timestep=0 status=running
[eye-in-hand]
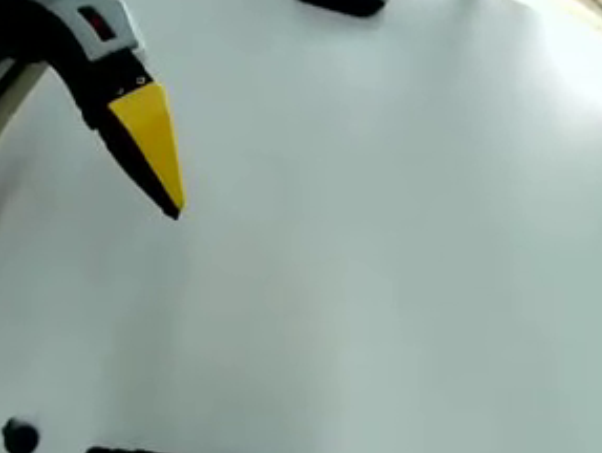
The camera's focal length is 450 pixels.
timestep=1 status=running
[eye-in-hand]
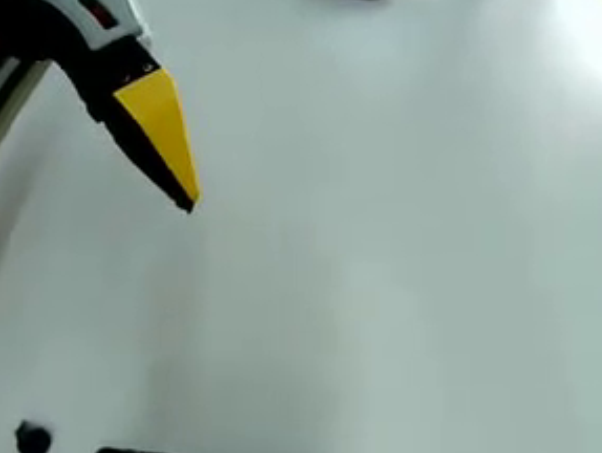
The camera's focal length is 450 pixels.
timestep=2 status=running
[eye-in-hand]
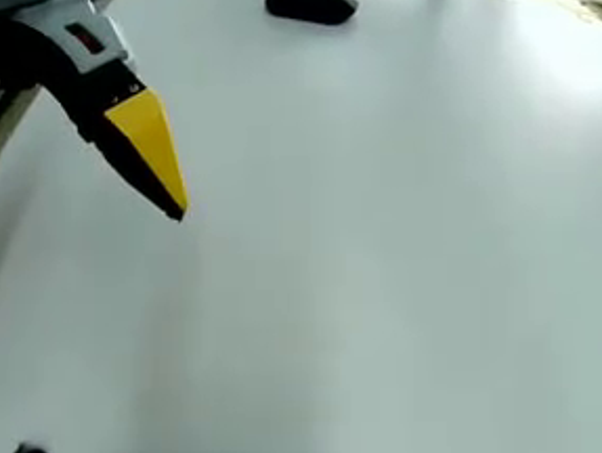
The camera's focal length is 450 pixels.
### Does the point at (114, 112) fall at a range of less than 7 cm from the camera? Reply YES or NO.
NO

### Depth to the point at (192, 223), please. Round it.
27 cm

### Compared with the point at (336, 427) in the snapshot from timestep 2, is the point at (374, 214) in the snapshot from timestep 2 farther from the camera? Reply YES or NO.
YES

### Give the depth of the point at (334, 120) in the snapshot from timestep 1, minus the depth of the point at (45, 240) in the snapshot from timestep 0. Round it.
6 cm

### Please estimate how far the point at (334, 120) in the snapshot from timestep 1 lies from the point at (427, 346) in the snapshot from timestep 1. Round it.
16 cm

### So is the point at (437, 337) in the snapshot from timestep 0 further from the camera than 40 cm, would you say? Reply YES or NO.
NO

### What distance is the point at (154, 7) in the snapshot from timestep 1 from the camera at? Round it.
41 cm

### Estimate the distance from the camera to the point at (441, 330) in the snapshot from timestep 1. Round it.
21 cm

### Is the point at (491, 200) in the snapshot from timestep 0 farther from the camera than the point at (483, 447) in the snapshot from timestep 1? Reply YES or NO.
YES

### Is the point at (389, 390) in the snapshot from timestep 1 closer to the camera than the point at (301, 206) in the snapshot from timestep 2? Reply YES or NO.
YES

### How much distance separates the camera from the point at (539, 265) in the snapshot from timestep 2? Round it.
26 cm

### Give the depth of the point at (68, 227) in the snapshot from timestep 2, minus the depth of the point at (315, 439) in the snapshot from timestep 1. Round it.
9 cm

